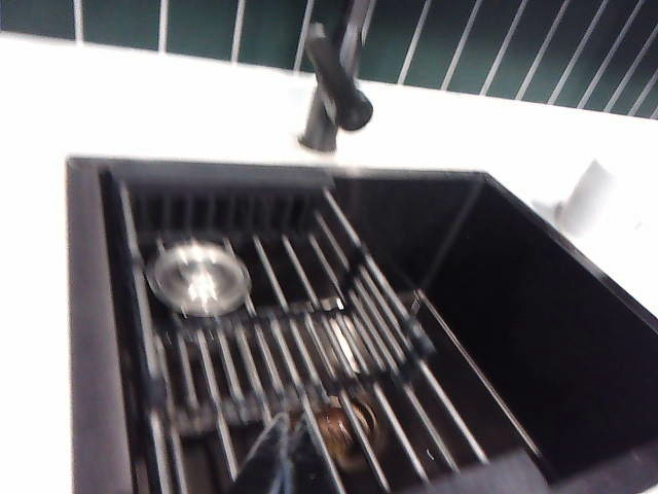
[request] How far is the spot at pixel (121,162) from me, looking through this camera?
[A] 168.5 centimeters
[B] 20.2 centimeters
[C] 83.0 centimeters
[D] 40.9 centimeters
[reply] D
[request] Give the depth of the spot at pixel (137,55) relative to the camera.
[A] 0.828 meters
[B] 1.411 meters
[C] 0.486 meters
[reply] C
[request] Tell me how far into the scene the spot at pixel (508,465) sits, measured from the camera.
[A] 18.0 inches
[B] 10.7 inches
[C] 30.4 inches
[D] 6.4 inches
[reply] B
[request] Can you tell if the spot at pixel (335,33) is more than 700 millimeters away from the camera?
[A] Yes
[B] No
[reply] B
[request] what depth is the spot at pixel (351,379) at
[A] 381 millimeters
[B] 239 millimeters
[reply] A
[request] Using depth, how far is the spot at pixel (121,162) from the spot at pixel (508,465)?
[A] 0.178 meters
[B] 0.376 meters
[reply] B
